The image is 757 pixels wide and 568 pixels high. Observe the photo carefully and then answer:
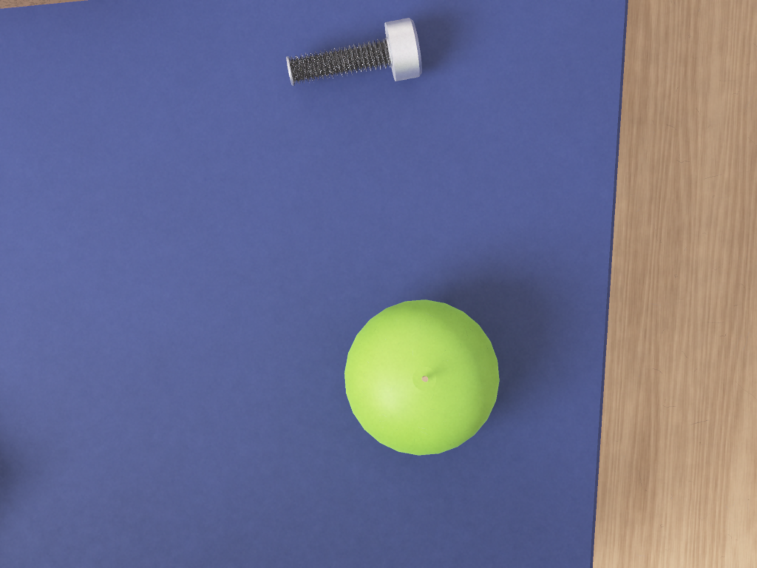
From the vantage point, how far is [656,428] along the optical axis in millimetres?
1155

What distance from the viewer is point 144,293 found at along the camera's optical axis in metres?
0.48

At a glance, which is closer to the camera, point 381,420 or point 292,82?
point 381,420

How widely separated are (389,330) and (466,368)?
0.130 ft

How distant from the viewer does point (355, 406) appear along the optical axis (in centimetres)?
42.6

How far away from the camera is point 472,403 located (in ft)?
1.35

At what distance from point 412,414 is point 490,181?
0.14 meters

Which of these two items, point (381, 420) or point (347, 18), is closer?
point (381, 420)

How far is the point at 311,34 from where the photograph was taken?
1.606 feet

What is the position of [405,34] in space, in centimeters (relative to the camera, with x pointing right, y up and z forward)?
(1.4, 12.6, 45.8)

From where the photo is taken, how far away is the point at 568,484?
0.47m

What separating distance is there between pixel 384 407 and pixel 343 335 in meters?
0.07

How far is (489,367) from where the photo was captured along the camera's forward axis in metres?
0.42

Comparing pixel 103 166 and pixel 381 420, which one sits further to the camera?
pixel 103 166

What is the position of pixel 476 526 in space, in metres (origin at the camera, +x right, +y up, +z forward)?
(0.051, -0.125, 0.468)

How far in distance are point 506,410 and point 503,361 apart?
0.084ft

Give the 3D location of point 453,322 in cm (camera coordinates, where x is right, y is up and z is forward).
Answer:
(3.5, -1.8, 41.9)

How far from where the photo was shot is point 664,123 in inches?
46.69

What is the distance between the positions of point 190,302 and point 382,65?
6.32 inches

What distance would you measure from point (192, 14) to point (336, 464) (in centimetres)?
25.4

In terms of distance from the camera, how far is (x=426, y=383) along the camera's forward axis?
1.331 ft
